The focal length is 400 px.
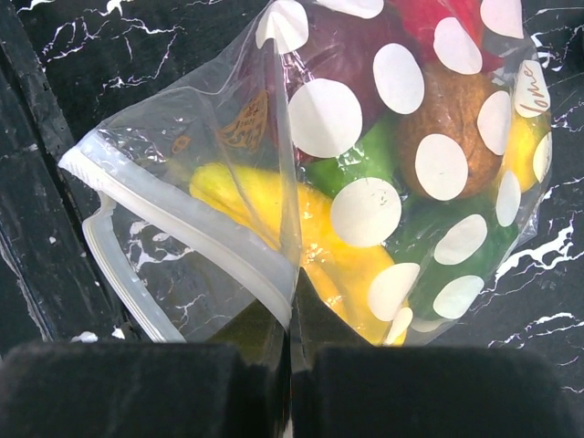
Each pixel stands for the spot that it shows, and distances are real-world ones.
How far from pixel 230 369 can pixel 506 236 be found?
0.184 metres

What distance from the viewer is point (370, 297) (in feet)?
0.543

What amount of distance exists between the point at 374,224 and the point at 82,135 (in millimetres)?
266

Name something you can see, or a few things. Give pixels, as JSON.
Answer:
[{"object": "yellow banana", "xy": [290, 219]}]

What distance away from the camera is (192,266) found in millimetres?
322

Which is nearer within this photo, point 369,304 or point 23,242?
point 369,304

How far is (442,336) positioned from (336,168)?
0.221 metres

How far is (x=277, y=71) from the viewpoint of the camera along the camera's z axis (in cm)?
14.4

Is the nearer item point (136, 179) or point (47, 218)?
point (136, 179)

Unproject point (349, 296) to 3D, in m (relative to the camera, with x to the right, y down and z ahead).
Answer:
(0.024, 0.031, 0.161)

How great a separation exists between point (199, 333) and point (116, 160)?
0.244m

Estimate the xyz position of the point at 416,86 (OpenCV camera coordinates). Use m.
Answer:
(0.050, -0.053, 0.159)

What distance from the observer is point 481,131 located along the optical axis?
16.8 cm

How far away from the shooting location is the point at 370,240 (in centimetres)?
15.5

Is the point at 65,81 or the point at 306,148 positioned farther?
the point at 65,81

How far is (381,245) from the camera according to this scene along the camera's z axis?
6.21 inches

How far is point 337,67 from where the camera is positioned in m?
0.148

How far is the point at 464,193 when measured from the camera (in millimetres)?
165
